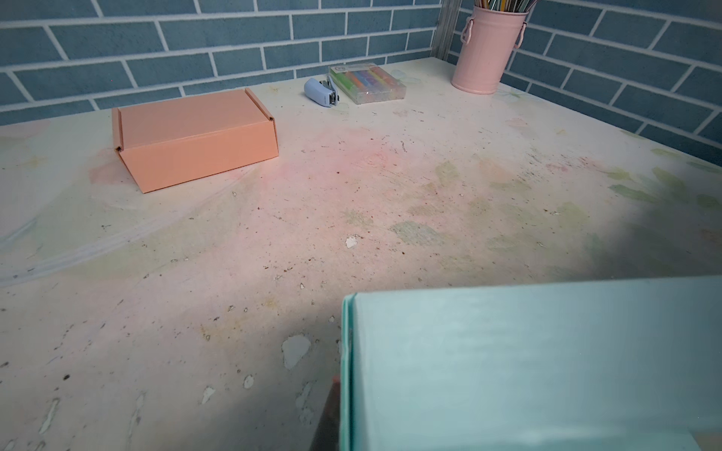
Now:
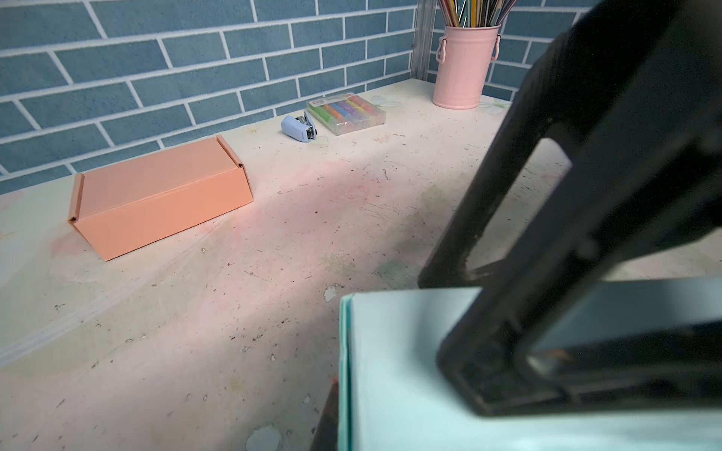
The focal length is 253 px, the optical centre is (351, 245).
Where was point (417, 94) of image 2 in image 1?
[436, 73]
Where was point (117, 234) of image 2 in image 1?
[157, 168]
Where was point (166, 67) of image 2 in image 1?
[194, 11]
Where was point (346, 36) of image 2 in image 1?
[373, 4]
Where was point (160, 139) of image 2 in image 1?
[182, 86]
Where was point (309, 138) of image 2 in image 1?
[331, 103]
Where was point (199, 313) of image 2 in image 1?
[235, 245]
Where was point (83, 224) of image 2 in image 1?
[127, 154]
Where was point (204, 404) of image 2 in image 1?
[245, 314]
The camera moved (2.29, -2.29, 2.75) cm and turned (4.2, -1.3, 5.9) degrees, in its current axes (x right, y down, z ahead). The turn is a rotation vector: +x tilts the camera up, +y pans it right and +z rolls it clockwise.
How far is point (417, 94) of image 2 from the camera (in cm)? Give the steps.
In image 1: (436, 73)
Lens distortion: small, but non-square pixels can throw off triangulation
Depth by eye: about 57.2 cm
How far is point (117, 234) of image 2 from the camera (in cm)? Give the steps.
In image 1: (157, 168)
Lens distortion: small
With the camera's turn undone = (157, 168) rotated by (-4.2, 1.3, -5.9) degrees = (163, 208)
Parallax in x = 163 - 117 = 46 px
Pixels from centre = 163 - 351 = -188 px
Depth = (focal length * move right - pixels from centre * move ahead) / parallax = (253 * 2.29 - (-188) * 2.75) / 46 = (579.37 - (-517)) / 46 = 1096.37 / 46 = 23.8 cm
